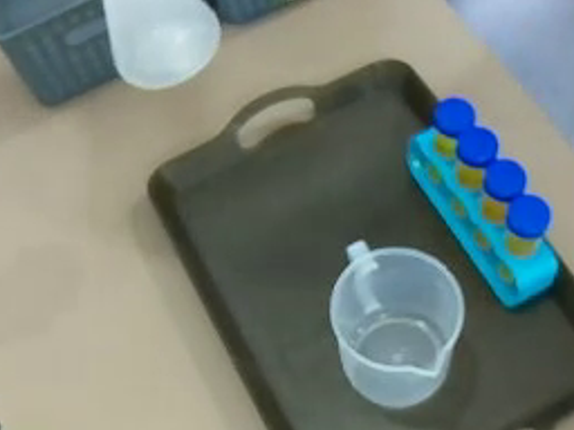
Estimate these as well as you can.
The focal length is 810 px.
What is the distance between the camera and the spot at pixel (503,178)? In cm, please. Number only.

61.5

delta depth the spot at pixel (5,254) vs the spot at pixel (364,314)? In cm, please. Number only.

13.3

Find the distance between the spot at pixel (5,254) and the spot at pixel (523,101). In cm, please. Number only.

54.1

